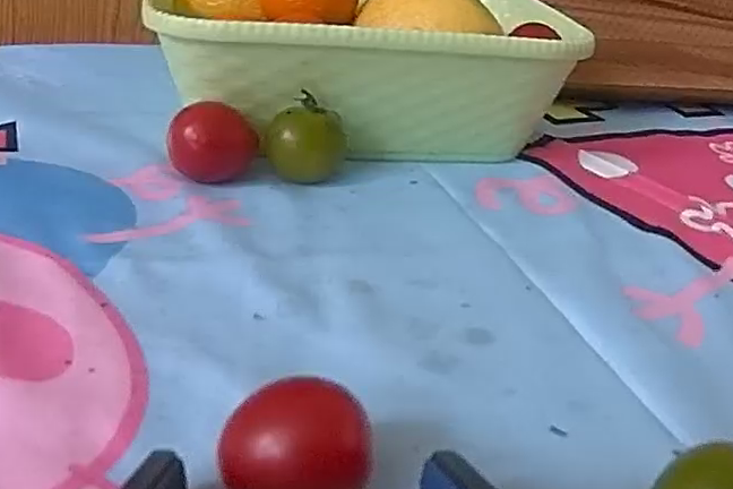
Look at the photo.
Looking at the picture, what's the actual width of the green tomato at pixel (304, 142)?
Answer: About 2.9 centimetres.
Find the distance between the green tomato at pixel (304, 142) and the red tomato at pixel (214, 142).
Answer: About 3.1 centimetres.
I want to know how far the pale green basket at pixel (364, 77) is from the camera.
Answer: About 28.8 centimetres.
